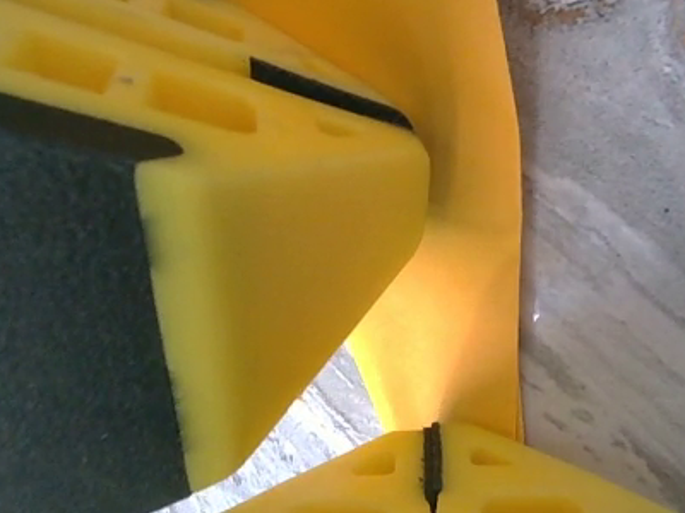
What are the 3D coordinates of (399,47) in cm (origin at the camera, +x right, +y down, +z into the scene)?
(0.7, -2.7, 8.5)

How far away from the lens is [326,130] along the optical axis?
0.070 meters

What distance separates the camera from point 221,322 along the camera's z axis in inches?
2.29

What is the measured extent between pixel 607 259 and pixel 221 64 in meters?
0.049

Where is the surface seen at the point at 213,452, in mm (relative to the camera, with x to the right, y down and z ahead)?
(-12, 18, 66)

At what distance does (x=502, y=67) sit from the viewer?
3.03 inches

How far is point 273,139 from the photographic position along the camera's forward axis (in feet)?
0.200

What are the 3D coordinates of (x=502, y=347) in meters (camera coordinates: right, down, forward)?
(0.021, 0.012, 0.085)

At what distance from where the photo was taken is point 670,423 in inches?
2.89

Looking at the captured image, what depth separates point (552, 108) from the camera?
7.5cm

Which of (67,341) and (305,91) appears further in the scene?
(305,91)

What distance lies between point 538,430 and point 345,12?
0.061 m

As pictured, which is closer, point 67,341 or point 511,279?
point 67,341

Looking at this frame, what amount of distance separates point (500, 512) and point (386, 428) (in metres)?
0.031

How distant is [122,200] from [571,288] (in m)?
0.052

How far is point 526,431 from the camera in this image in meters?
0.087

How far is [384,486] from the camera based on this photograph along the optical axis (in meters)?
0.075

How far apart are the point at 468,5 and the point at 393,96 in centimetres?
1.6

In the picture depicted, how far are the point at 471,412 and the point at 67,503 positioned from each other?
4.9 cm

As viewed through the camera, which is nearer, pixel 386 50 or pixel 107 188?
pixel 107 188

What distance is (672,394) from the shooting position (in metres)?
0.073
